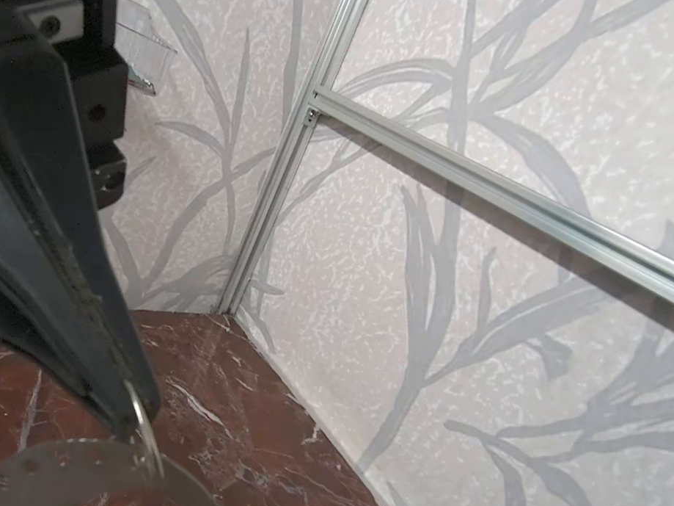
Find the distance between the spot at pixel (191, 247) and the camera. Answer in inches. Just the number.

33.7

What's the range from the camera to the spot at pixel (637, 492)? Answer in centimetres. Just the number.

53.5

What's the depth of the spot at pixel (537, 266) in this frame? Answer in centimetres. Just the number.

62.5

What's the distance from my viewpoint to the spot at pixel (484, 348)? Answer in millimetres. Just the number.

649

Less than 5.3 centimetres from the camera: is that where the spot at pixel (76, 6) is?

No.

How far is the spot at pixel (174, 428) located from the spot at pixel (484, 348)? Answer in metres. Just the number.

0.391

